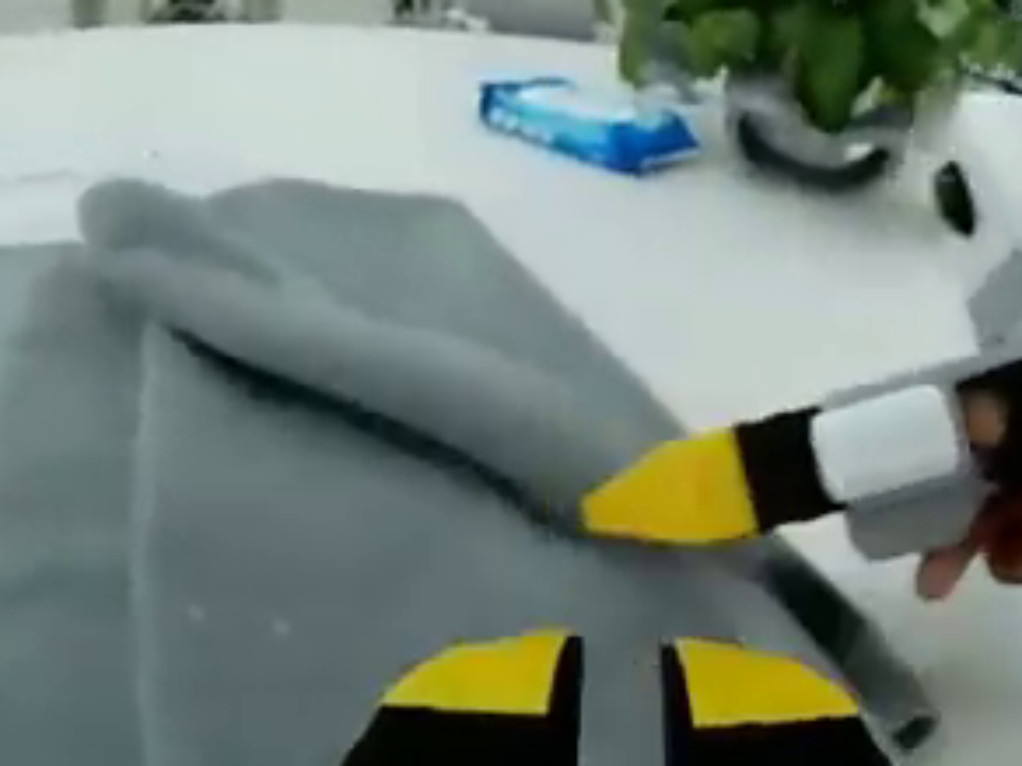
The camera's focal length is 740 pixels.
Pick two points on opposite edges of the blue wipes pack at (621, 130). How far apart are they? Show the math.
Actual span ≈ 19.1 cm
Edges: (482, 96), (699, 150)
Span in the image = √((699 − 482)² + (150 − 96)²) = 224 px
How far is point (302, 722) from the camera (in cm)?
14.0
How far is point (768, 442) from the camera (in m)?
0.160
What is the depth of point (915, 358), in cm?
38.8
